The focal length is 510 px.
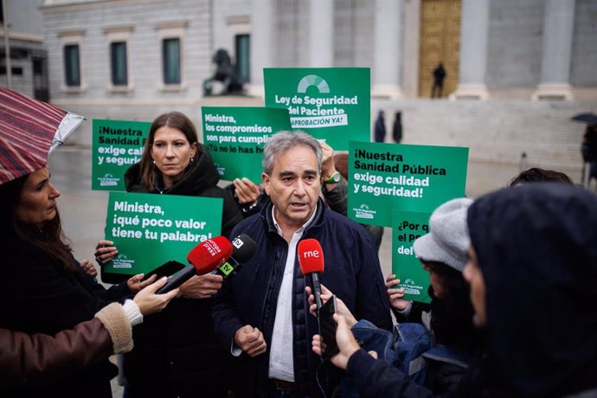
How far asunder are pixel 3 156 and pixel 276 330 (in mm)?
1268

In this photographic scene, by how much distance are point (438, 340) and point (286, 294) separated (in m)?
0.78

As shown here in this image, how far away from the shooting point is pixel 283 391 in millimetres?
2285

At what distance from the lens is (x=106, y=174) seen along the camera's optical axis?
3916mm

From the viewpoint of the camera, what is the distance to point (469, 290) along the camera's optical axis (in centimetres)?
157

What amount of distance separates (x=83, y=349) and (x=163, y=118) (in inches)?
70.3

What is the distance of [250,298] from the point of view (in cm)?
232

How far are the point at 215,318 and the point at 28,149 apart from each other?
114cm

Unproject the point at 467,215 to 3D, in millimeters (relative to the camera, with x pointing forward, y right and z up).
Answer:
(1179, 389, -37)

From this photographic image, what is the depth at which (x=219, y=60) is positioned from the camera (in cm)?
2533

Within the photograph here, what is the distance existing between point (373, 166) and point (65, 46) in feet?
131

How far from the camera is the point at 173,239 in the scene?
2.83 m

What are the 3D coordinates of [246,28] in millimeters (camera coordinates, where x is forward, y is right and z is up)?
(30078, -3071, 9976)

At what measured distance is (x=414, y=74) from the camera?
2733 centimetres

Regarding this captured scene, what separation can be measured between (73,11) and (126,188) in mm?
38923

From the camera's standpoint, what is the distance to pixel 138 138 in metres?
3.88

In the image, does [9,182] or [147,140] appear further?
[147,140]

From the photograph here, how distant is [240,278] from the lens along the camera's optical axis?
2389 mm

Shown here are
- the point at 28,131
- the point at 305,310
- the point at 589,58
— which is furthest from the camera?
the point at 589,58

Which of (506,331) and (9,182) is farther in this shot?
(9,182)

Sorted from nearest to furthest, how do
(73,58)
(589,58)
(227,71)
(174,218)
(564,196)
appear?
1. (564,196)
2. (174,218)
3. (589,58)
4. (227,71)
5. (73,58)

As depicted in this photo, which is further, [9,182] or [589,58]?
[589,58]

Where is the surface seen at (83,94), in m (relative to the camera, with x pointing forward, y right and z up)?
(36.19, -15.18, 7.36)
